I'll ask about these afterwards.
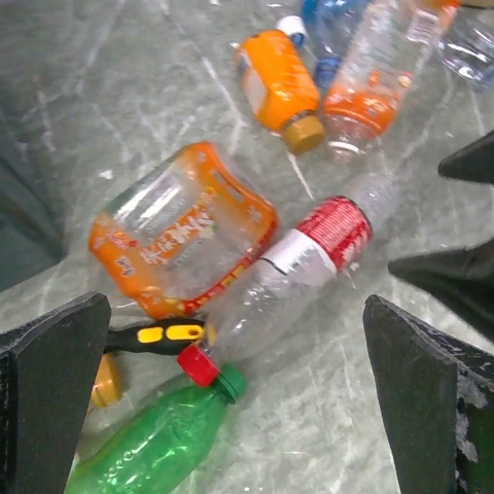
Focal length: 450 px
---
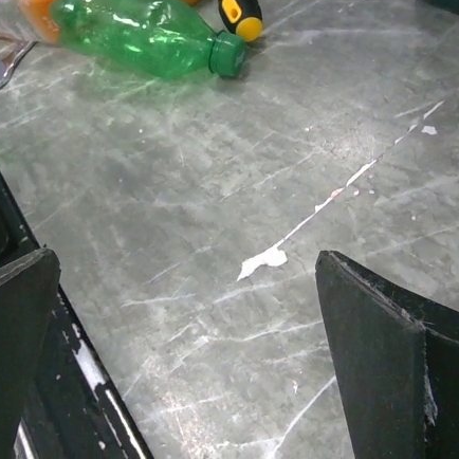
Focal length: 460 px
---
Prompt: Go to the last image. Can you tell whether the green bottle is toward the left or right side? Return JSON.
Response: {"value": "left"}

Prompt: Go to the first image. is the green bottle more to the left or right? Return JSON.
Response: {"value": "left"}

